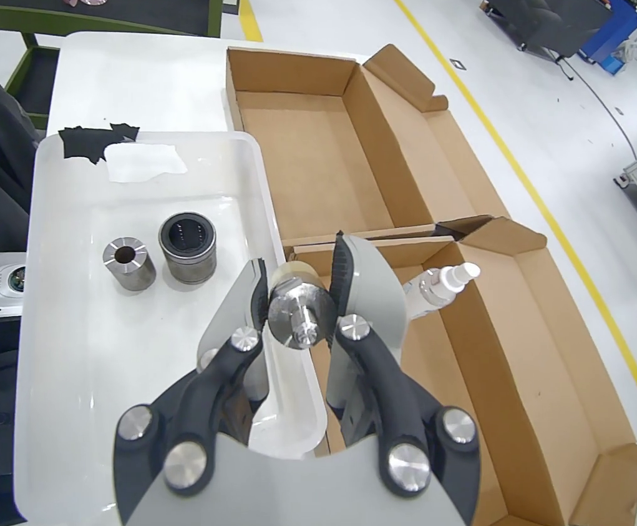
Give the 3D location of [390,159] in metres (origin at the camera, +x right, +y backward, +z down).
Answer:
(0.103, -0.437, -0.151)

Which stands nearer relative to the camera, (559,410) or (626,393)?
(559,410)

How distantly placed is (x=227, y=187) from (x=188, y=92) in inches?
8.00

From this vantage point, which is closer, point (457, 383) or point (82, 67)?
point (457, 383)

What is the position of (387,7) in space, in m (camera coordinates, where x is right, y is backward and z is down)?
(0.554, -2.301, -2.054)

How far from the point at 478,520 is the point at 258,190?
0.42 m

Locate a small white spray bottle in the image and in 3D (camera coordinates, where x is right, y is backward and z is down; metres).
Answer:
(438, 284), at (0.112, -0.285, 0.021)

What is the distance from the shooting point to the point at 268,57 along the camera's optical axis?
437mm

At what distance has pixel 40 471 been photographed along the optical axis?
17.8 centimetres

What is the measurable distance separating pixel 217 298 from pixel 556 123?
10.232 ft

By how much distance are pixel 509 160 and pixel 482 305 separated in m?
1.89

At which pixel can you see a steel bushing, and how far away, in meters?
(129,261), 0.287 meters

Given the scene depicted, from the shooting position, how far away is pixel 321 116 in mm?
498

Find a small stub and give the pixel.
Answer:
(295, 312)

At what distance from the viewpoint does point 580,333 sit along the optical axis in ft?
1.48

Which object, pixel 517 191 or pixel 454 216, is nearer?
pixel 454 216

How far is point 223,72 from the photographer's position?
0.48m

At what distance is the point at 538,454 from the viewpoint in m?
0.29

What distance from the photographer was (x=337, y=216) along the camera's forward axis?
1.386ft

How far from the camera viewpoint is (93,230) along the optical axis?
1.059ft

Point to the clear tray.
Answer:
(57, 343)

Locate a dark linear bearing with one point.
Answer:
(188, 246)
